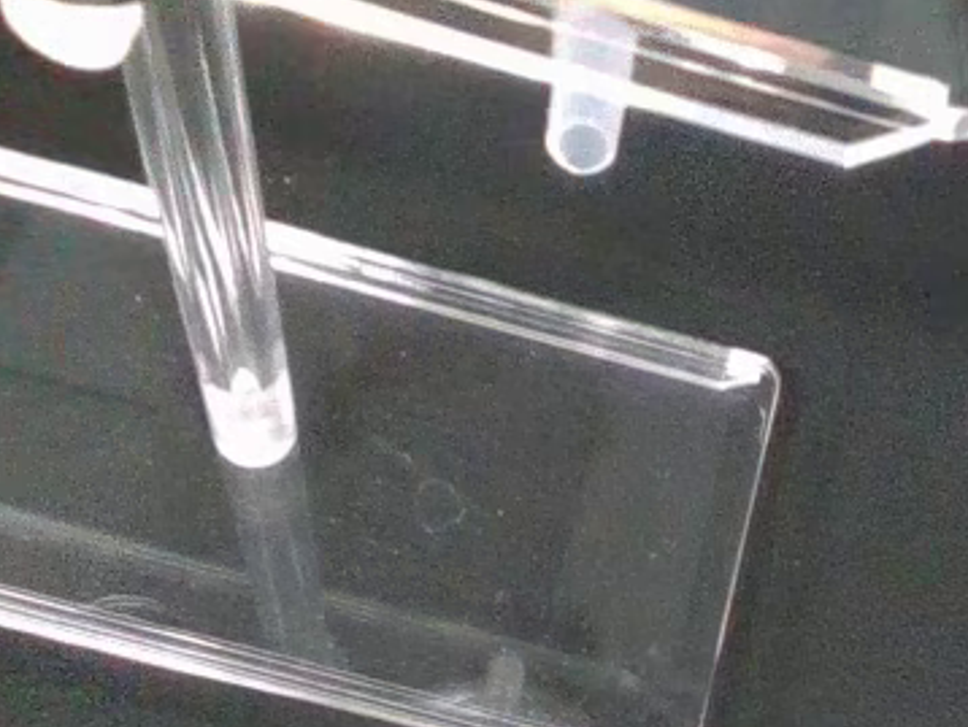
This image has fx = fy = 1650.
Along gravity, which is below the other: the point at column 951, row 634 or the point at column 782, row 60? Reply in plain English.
The one that's lower is the point at column 951, row 634.
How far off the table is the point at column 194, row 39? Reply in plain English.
Measured up from the table, the point at column 194, row 39 is at 0.127 m.
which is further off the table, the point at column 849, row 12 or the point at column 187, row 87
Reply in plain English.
Of the point at column 849, row 12 and the point at column 187, row 87, the point at column 849, row 12 is higher.
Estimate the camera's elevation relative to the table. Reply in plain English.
The camera is 0.304 m above the table.
